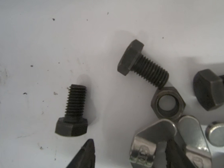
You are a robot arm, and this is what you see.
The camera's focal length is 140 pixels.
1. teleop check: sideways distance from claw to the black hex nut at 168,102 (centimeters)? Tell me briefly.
2.9 centimetres right, approximately.
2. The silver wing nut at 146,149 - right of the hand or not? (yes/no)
yes
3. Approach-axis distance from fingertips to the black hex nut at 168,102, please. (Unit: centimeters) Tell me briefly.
About 1.7 centimetres.
